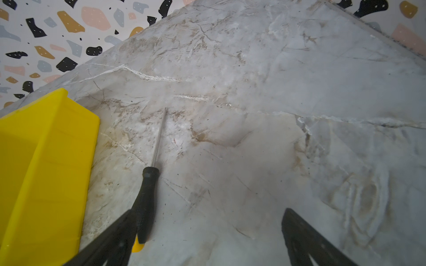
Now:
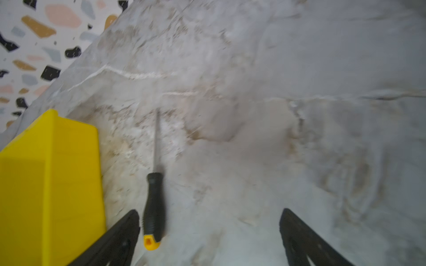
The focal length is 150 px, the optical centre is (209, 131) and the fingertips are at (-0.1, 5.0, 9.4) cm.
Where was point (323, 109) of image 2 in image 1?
[330, 128]
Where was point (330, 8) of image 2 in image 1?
[337, 48]
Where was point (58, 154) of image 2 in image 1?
[57, 132]
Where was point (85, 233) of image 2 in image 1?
[60, 224]
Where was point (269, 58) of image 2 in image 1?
[280, 78]
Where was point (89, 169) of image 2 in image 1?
[82, 156]
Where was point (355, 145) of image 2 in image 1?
[361, 165]
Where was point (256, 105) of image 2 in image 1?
[265, 117]
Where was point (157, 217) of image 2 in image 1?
[145, 215]
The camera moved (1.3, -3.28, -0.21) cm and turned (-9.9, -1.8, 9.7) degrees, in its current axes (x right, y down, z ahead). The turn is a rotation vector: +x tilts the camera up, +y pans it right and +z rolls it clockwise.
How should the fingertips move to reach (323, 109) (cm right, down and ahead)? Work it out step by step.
In image 1: (330, 128)
Lens distortion: small
Corrected for the turn = (330, 128) rotated by (9.9, 1.8, -9.7) degrees = (337, 79)
Parallax in y = 79 - 109 = -30 px
Pixels from centre = 79 - 131 = -52 px
Depth = (focal length * move down - pixels from centre * move ahead) / parallax = (150 * (-3.28) - (-52) * (-0.21)) / (-30) = (-492 - 10.92) / (-30) = -502.92 / (-30) = 16.8 cm
Right of the camera ≈ 12.8 cm
Down from the camera ≈ -2.3 cm
Offset = (right, down, depth) - fingertips = (12.8, -2.3, 16.8) - (-0.1, 5.0, 9.4) = (12.9, -7.3, 7.4) cm
Would closing now pinch that exact spot? no
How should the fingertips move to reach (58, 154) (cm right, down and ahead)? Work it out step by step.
In image 1: (57, 132)
Lens distortion: small, but non-square pixels can throw off triangulation
Estimated depth ≈ 22.4 cm
Right of the camera ≈ -22.7 cm
Down from the camera ≈ 3.2 cm
Offset = (right, down, depth) - fingertips = (-22.7, 3.2, 22.4) - (-0.1, 5.0, 9.4) = (-22.6, -1.8, 13.0) cm
Would closing now pinch that exact spot? no
